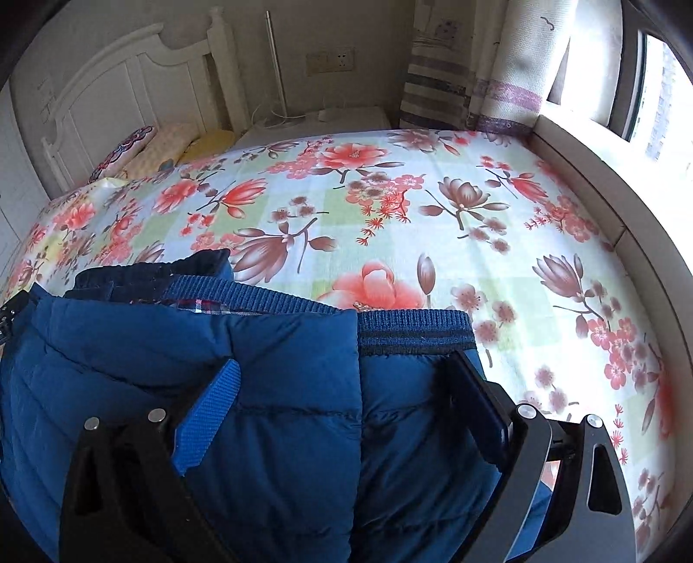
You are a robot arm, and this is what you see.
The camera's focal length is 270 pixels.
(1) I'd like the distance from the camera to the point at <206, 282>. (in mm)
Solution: Around 135 millimeters
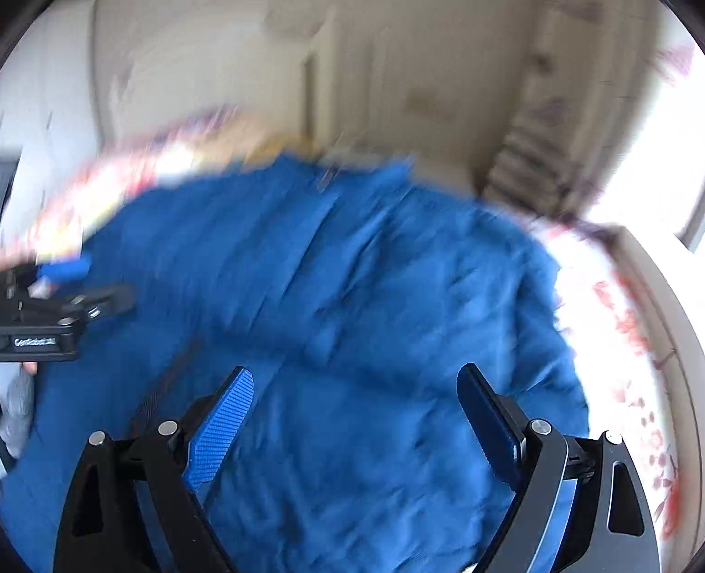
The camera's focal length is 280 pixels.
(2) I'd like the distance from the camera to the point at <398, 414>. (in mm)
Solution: Around 121 millimeters
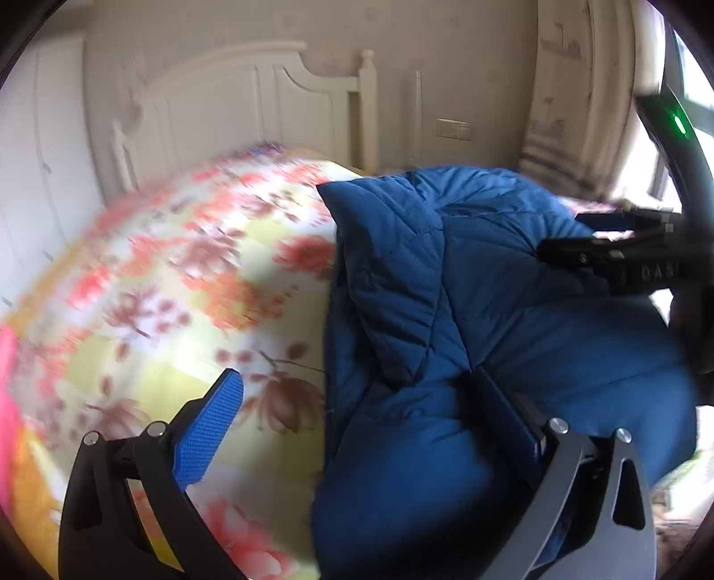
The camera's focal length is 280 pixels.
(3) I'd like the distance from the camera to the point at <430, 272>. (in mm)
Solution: Around 122 millimeters
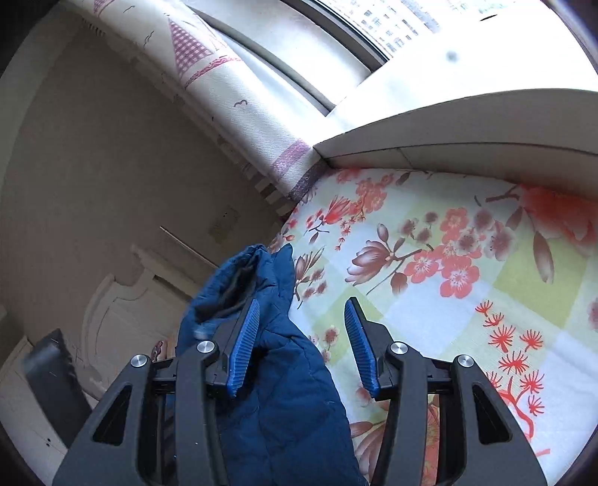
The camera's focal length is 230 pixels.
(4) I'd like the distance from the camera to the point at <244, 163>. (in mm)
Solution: Around 714 millimeters
